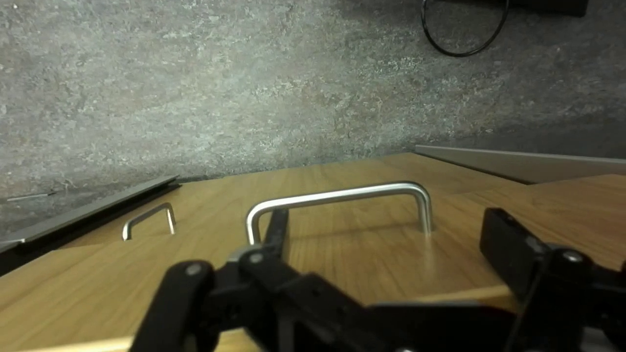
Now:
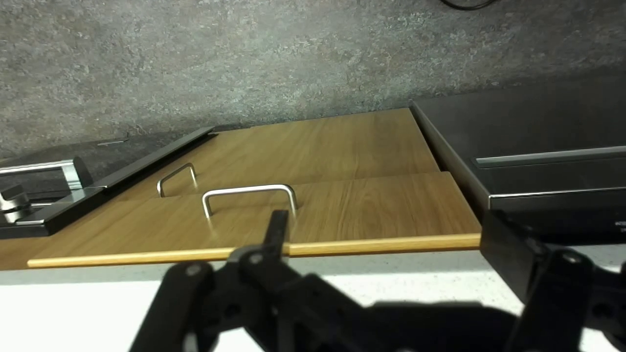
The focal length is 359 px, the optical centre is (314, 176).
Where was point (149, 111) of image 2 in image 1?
[85, 162]
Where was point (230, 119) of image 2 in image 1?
[193, 170]
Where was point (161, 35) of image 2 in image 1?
[112, 71]
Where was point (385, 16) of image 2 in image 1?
[375, 60]
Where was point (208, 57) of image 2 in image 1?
[169, 98]
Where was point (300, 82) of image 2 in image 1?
[280, 127]
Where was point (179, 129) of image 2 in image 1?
[124, 184]
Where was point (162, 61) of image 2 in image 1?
[109, 101]
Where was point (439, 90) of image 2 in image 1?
[434, 137]
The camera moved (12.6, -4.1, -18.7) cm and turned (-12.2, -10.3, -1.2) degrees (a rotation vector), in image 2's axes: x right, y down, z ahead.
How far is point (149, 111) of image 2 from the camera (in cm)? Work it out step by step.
In image 1: (85, 162)
Lens distortion: small
Corrected for the turn = (85, 162) rotated by (12.2, 10.3, 1.2) degrees = (163, 84)
Parallax in y = 84 - 111 = -27 px
Pixels from centre = 84 - 176 = -92 px
Depth = (focal length × move down - pixels from centre × move ahead) / parallax = (359 × (-4.1) - (-92) × (-18.7)) / (-27) = (-1471.9 - 1720.4) / (-27) = -3192.3 / (-27) = 118.2 cm
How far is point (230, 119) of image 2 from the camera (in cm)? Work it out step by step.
In image 1: (193, 170)
Lens distortion: small
Corrected for the turn = (193, 170) rotated by (12.2, 10.3, 1.2) degrees = (260, 92)
Parallax in x = 260 - 230 = 30 px
Pixels from centre = 260 - 314 = -54 px
Depth = (focal length × move right - pixels from centre × move ahead) / parallax = (359 × 12.6 - (-54) × (-18.7)) / 30 = (4523.4 - 1009.8) / 30 = 3513.6 / 30 = 117.1 cm
